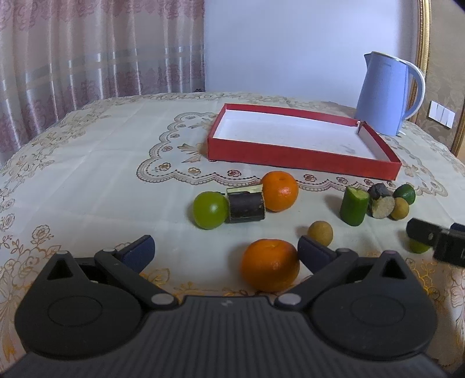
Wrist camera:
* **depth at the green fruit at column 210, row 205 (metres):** 0.188
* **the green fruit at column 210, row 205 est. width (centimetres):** 3.1
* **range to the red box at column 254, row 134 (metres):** 0.379
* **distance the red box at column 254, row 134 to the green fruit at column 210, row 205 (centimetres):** 22.8
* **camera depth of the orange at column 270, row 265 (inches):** 5.2
